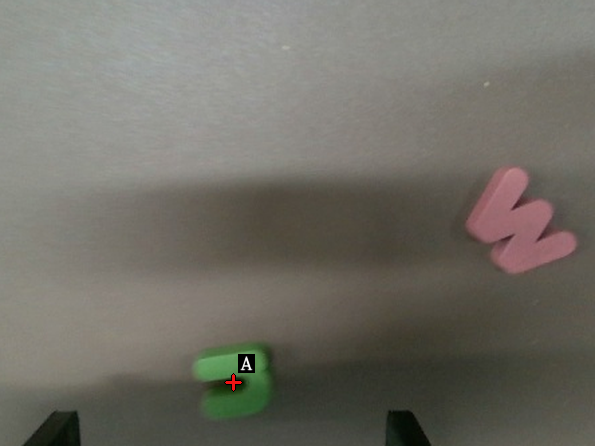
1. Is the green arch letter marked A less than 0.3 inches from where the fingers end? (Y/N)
N.
